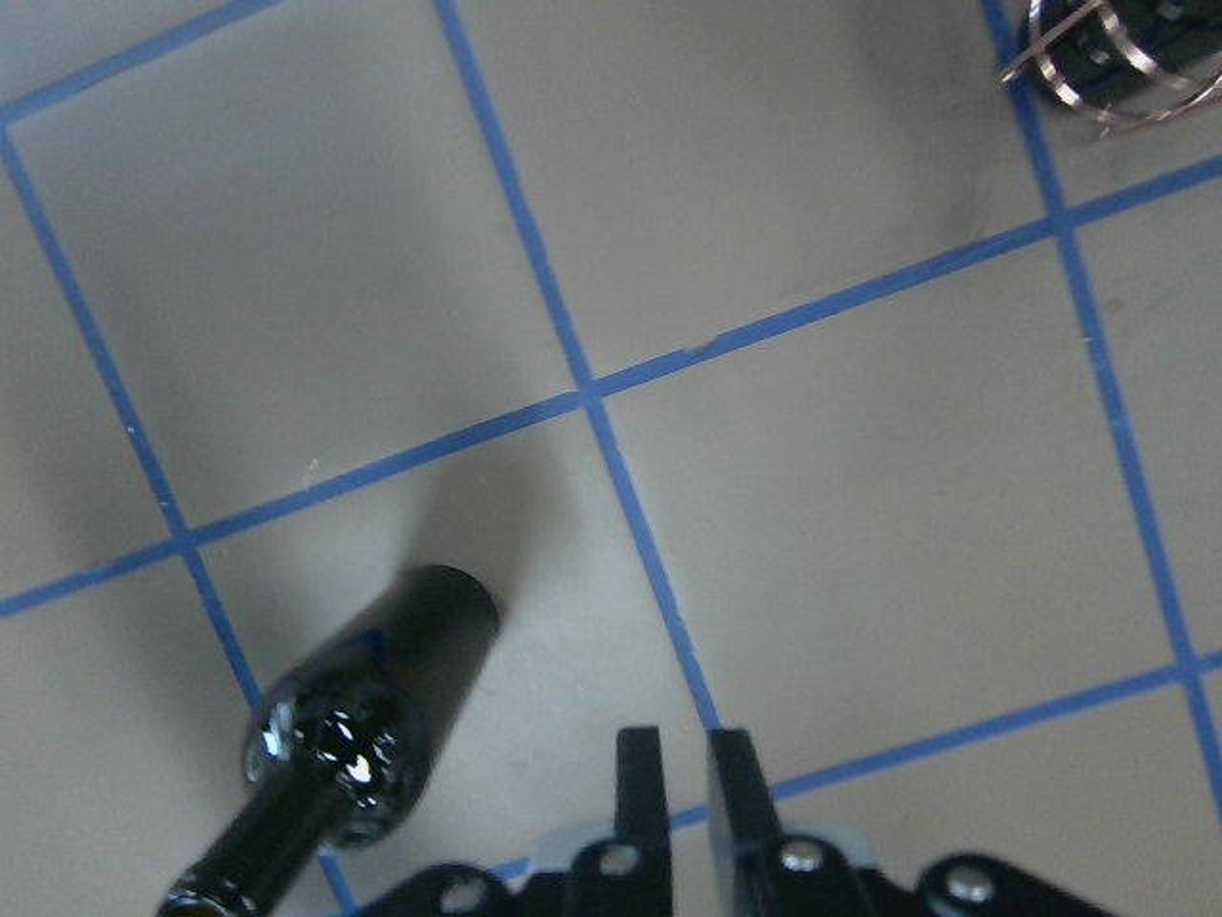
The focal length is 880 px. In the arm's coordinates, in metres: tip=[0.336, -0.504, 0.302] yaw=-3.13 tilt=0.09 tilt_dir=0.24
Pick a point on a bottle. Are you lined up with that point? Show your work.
Bottle: pixel (350, 730)
Where the gripper would land: (693, 502)
Gap right in the image ≈ -0.122 m
Gap up in the image ≈ -0.055 m
Image right, in the arm's axes = (cos(yaw), sin(yaw)) = (cos(-3.13), sin(-3.13)) = (-1.000, -0.012)
Image up, in the arm's axes = (-sin(yaw), cos(yaw)) = (0.012, -1.000)
Move = gap right × image right + gap up × image up = -0.122 × (-1.000, -0.012) + (-0.055) × (0.012, -1.000) = (0.121, 0.056) m
New position = tip + move = (0.336, -0.504) + (0.121, 0.056) = (0.457, -0.448) m
Distance to move = √(0.121² + 0.056²) = 0.133 m
Lined up (within 0.02 m)? 0.133 ≥ 0.02, so no
